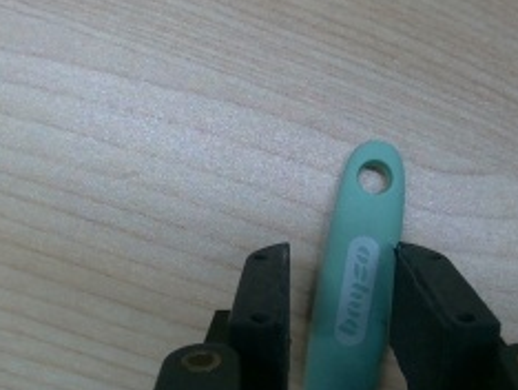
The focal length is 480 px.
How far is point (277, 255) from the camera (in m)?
0.09
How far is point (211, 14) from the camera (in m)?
0.12
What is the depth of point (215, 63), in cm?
11.7
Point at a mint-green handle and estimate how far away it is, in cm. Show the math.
Pixel: (357, 273)
Endpoints: (313, 326), (385, 337)
Apparent span = sqrt((385 - 313)^2 + (337 - 326)^2) = 73 px
True span: about 1.4 cm
Depth = focal length * true span / apparent span = 480 * 1.4 / 73 = 9.2 cm
